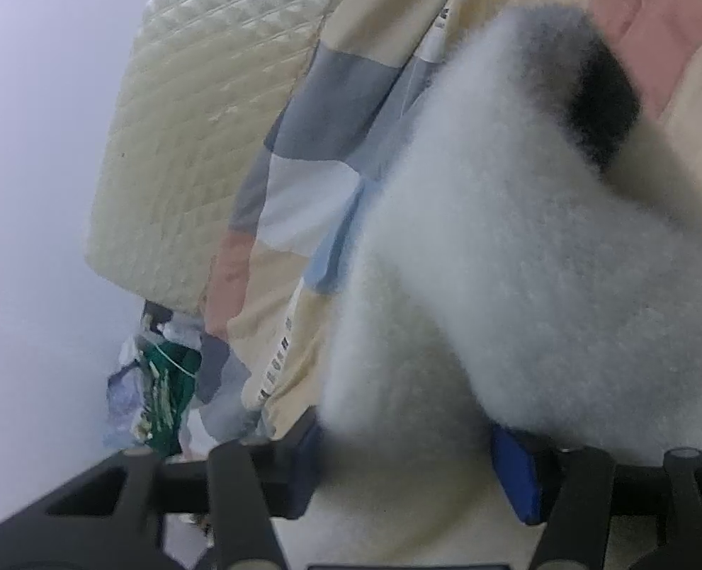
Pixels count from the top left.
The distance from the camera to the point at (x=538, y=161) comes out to 8.7 cm.
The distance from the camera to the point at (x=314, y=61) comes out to 58.4 cm.
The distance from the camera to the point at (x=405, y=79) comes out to 54.2 cm.
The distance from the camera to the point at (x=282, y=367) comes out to 72.4 cm.
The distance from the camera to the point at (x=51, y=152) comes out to 119.2 cm.
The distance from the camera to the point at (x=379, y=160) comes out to 53.1 cm.
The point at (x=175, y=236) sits 121.8 cm from the camera.
